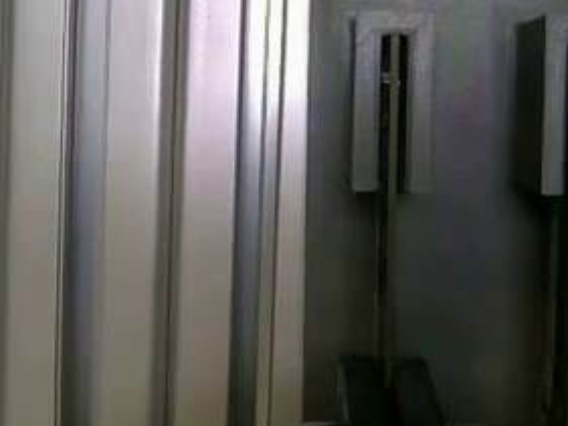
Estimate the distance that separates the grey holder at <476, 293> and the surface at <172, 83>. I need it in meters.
around 0.083 m
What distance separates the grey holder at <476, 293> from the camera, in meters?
around 0.174 m
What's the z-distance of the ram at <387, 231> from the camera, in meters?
around 0.167 m
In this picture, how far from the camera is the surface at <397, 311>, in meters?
around 0.175 m
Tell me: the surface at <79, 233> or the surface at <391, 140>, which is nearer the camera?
the surface at <391, 140>
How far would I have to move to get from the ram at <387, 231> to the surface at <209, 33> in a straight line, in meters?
around 0.061 m
